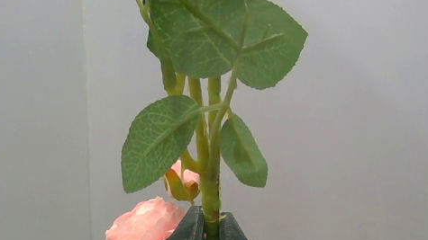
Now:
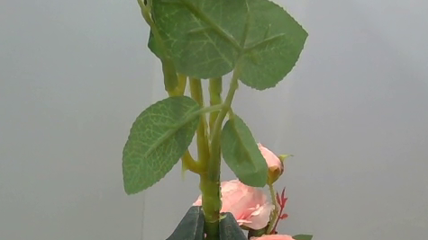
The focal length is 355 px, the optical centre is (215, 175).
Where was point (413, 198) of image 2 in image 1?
[360, 191]
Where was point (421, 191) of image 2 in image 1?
[367, 184]
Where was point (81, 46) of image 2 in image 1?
out of view
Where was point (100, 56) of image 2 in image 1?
[14, 69]
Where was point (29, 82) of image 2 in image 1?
out of view
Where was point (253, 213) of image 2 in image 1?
hidden
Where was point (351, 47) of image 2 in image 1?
hidden
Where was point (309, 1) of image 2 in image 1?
out of view
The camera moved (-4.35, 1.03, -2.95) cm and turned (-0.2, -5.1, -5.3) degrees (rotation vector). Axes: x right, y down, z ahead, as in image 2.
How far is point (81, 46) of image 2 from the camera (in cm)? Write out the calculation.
In image 1: out of view, so can't triangulate
Depth ≈ 48.9 cm
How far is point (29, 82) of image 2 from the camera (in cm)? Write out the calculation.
In image 1: out of view, so can't triangulate
Depth ≈ 42.4 cm
